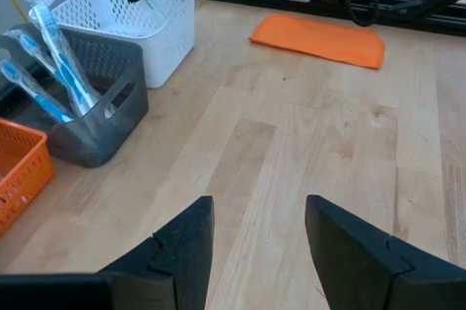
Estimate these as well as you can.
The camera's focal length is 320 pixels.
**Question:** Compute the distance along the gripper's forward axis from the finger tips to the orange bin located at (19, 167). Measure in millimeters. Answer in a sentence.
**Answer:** The remaining forward travel before the fingers are even with the orange bin located at (19, 167) is 176 millimeters.

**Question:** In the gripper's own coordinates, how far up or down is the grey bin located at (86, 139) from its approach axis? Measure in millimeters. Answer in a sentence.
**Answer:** The gripper's vertical error to the grey bin located at (86, 139), expressed in its own frame, is 44 millimeters down.

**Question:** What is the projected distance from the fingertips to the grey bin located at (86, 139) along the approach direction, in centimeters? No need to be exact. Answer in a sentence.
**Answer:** Moving straight along its axis, the tool tip reaches the level of the grey bin located at (86, 139) after 21 centimeters.

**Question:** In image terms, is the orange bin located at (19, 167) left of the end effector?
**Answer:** yes

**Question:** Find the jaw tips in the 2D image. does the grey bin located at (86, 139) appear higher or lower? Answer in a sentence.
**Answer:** The grey bin located at (86, 139) is higher in the 2D image.

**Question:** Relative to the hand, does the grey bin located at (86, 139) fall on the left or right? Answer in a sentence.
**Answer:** With the gripper as reference, the grey bin located at (86, 139) sits to the left.

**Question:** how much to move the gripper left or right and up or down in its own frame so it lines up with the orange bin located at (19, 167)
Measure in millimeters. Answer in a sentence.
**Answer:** The in-plane displacement from the gripper axis to the orange bin located at (19, 167) amounts to 207 millimeters left and 61 millimeters down.

